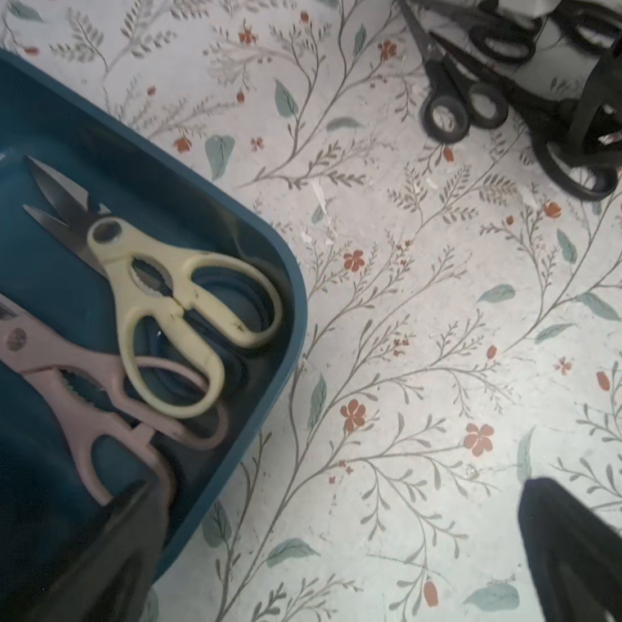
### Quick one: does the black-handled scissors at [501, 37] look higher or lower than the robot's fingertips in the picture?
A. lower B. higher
B

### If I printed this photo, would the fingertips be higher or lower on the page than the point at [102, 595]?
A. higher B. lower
A

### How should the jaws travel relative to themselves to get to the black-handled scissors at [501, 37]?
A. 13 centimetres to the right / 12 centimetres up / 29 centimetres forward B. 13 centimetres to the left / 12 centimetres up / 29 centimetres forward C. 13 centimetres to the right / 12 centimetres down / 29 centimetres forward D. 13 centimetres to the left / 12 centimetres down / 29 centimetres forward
A

